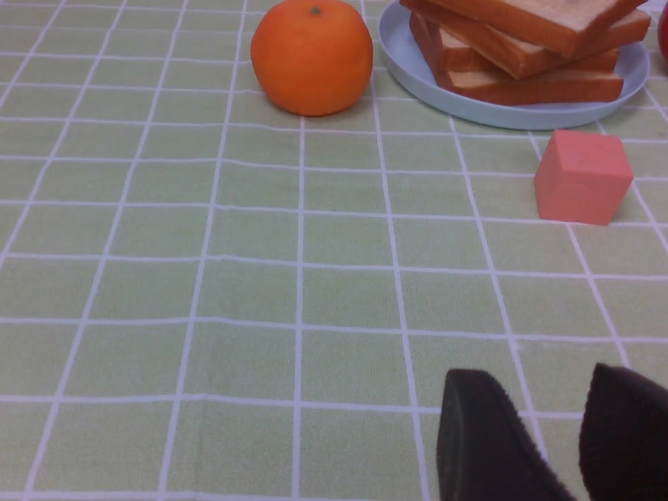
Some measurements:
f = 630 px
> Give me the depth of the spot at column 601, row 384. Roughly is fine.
In this image, the depth of the spot at column 601, row 384 is roughly 12 centimetres.
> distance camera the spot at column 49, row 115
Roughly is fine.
The range from the camera to the spot at column 49, row 115 is 38 centimetres.
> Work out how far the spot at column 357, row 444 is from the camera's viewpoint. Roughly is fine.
The spot at column 357, row 444 sits 24 centimetres from the camera.
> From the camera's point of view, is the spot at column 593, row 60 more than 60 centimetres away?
no
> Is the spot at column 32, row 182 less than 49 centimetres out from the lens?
yes
